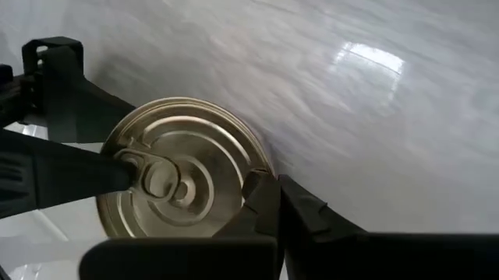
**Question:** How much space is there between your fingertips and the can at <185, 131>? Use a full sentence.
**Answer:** The distance separating the can at <185, 131> from the fingertips is 0.05m.

